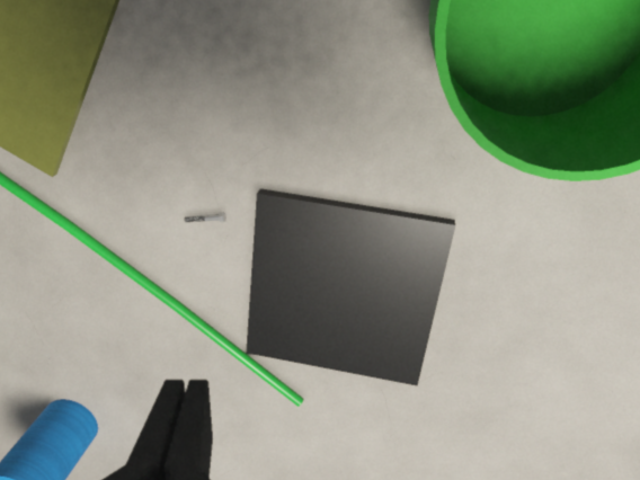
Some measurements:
How far off is the mug at <577, 50> from whoever took this picture, in mm? No need to be exact.
229

Compute the depth of the tile at <345, 284> in camera coordinates. [mm] No need to be exact.
286

Find the distance between the mug at <577, 50> and the cylinder at <40, 462>. [mm] No need to be exact.
340

Work out how far the cylinder at <40, 462> is from the camera's viewpoint. [mm] No need to be exact.
317

Which one's nearer, the point at <406, 29> or the bolt at <206, 218>?
point at <406, 29>

Which is farther away in this picture, the point at <136, 242> or the point at <632, 212>?
point at <136, 242>

Between the point at <585, 308> and the point at <190, 373>, which is at greater depth?
point at <190, 373>

